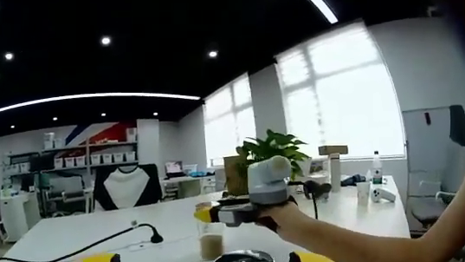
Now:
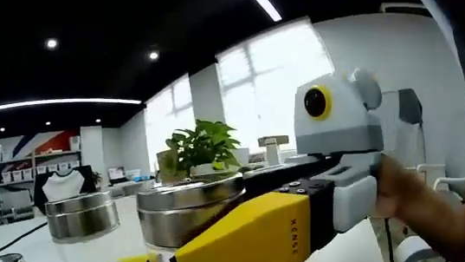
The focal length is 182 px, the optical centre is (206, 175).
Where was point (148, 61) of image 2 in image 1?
[207, 59]
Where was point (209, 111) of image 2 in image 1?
[269, 112]
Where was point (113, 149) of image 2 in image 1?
[171, 143]
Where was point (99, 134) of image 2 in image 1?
[156, 126]
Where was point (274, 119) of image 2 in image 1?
[334, 125]
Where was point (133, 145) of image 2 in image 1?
[191, 139]
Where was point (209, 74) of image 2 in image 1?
[268, 74]
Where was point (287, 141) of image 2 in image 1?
[346, 152]
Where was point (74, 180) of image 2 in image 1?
[138, 177]
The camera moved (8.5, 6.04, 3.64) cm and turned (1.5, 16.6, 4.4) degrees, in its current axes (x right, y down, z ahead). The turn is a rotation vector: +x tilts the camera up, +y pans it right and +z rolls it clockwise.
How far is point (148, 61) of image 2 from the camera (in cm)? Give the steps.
Same point in image 1: (207, 59)
Lens distortion: too large to triangulate
Depth ≈ 276.5 cm
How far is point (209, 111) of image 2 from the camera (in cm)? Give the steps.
Same point in image 1: (269, 112)
Lens distortion: too large to triangulate
Depth ≈ 283.1 cm
